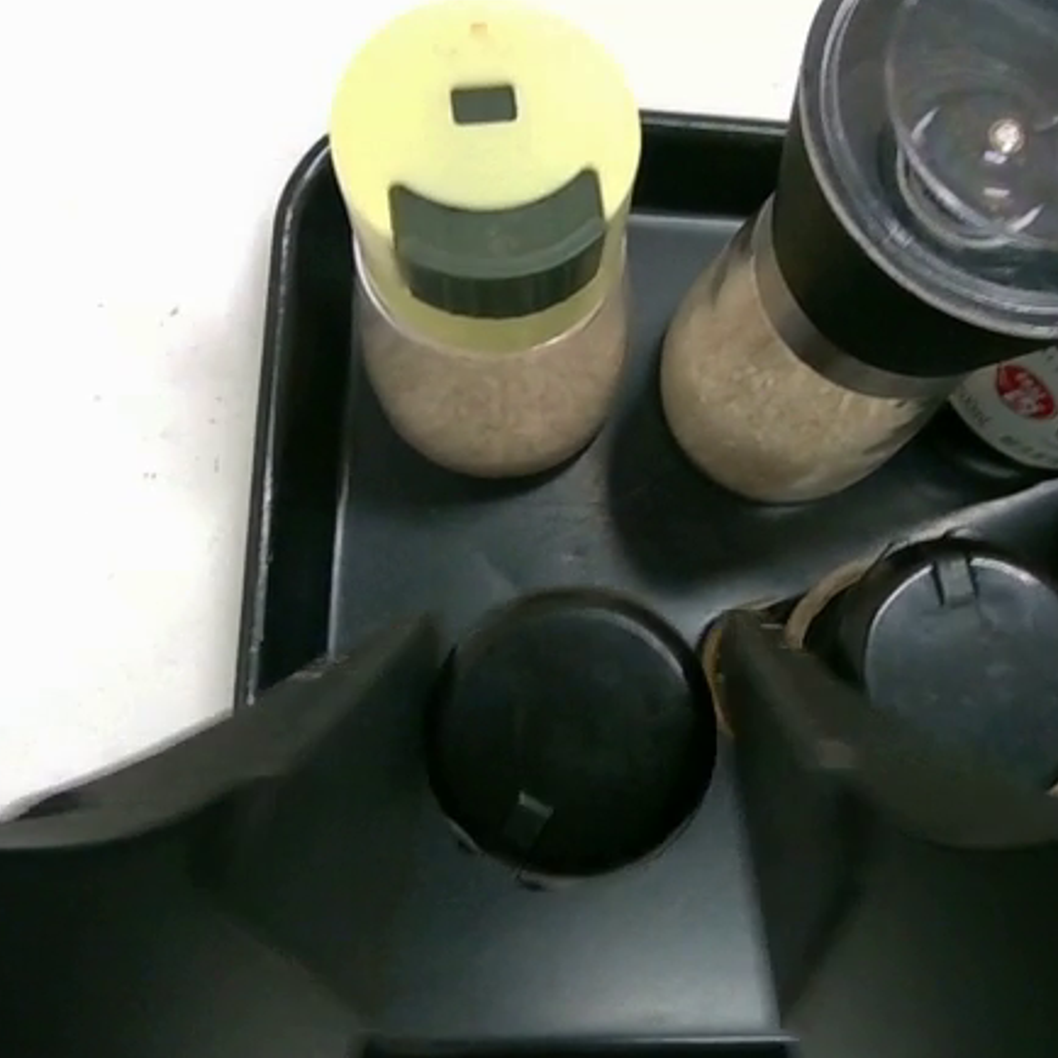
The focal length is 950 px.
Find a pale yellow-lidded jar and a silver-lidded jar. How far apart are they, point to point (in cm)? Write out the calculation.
Pale yellow-lidded jar: at (486, 123), depth ≈ 14.1 cm
Silver-lidded jar: at (1022, 147), depth ≈ 12.5 cm
Difference across the image ≈ 7.4 cm
Depth difference = 14.1 − 12.5 = 1.6 cm
Distance = √(difference across the image² + depth difference²) = √(7.4² + 1.6²) = 7.6 cm
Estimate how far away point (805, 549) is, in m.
0.247
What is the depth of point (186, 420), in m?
0.236
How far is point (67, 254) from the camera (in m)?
0.239
